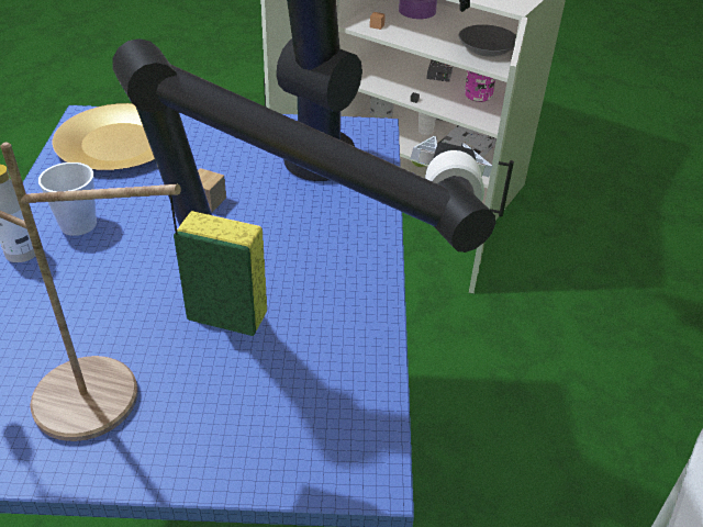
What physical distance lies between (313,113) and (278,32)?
865mm

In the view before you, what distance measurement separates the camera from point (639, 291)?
212.8 cm

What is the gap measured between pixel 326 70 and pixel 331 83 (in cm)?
2.1

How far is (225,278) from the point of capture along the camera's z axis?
71.6cm

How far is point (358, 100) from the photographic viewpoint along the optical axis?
95.77 inches

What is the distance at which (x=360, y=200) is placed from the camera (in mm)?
1247

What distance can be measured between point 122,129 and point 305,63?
411mm

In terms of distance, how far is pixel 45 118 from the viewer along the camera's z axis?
2.714 metres

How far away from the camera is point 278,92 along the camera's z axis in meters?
2.108

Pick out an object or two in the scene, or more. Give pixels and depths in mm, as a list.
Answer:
- sponge (222, 272): 712 mm
- cup (70, 212): 1122 mm
- plate (103, 138): 1353 mm

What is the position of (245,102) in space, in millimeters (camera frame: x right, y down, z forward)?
(-110, -167, 791)

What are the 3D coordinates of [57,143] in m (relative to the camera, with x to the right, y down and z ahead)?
(-0.506, -0.207, 1.316)

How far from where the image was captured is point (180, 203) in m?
0.903

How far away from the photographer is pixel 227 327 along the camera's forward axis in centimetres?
76.1

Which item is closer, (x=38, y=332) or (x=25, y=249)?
(x=38, y=332)

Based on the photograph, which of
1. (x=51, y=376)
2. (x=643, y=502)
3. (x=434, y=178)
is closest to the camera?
(x=434, y=178)

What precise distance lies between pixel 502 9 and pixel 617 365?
930 millimetres

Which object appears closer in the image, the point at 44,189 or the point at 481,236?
the point at 481,236
